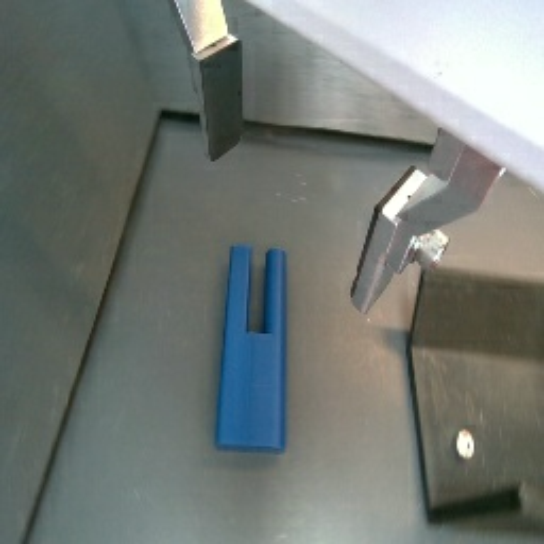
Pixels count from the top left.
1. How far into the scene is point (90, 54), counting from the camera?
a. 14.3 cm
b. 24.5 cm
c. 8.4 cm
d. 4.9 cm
b
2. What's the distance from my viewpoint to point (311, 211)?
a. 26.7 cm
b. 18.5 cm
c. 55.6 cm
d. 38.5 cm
a
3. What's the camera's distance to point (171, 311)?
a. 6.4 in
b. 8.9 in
b
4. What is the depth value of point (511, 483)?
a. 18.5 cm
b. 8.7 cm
a
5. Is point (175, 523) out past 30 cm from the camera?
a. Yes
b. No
b
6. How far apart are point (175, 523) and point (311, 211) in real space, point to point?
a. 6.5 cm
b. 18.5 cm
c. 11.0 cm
b
